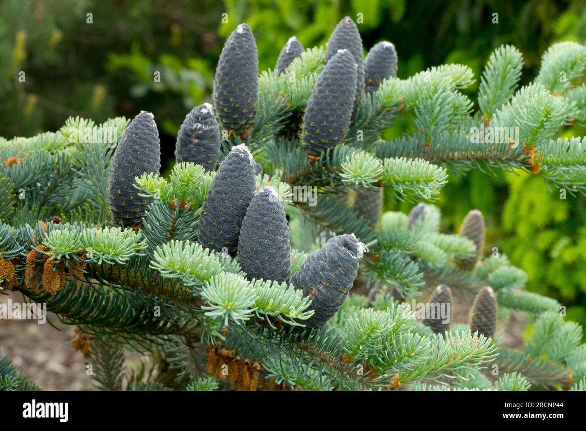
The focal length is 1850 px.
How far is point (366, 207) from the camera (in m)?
1.365
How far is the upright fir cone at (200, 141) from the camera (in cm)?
119.2
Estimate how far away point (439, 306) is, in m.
1.324
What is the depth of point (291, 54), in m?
1.335
